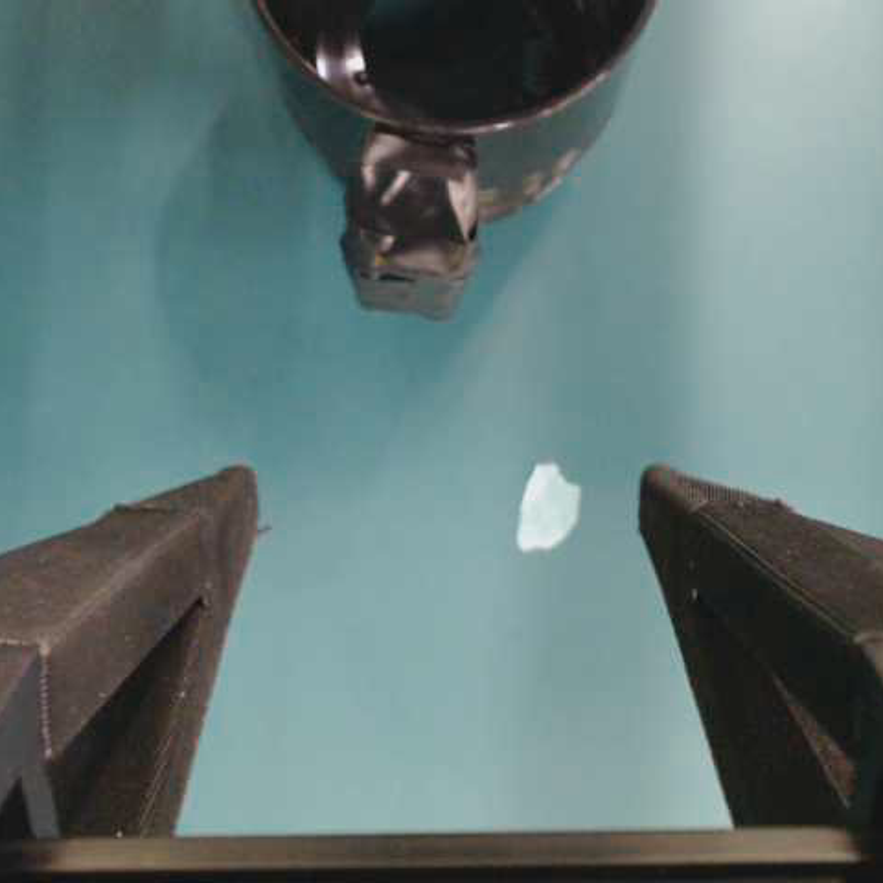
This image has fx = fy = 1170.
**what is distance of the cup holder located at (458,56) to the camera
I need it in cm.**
About 25.1 cm.

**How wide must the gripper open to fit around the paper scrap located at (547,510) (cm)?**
1.3 cm, roughly.

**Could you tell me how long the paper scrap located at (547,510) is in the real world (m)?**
Around 0.019 m long.

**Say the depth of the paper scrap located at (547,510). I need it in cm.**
It's 24.9 cm away.

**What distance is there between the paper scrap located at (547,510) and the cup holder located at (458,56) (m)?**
Roughly 0.099 m.

